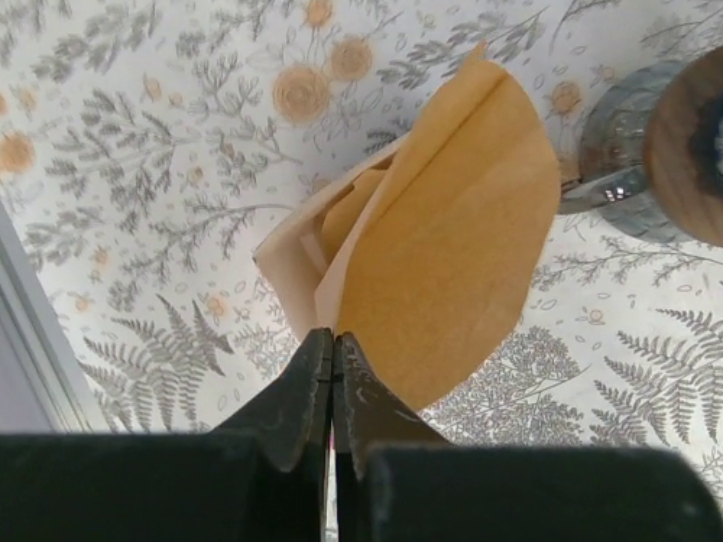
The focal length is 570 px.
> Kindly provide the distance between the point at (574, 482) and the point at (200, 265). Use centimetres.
approximately 39.9 centimetres
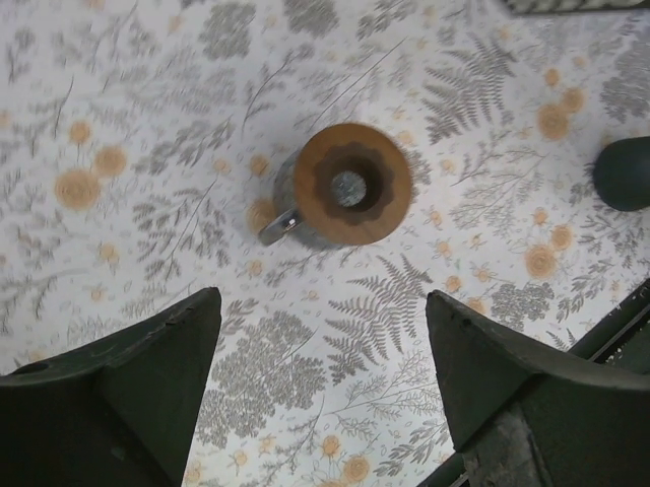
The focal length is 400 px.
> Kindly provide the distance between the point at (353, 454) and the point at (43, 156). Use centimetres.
approximately 43.2 centimetres
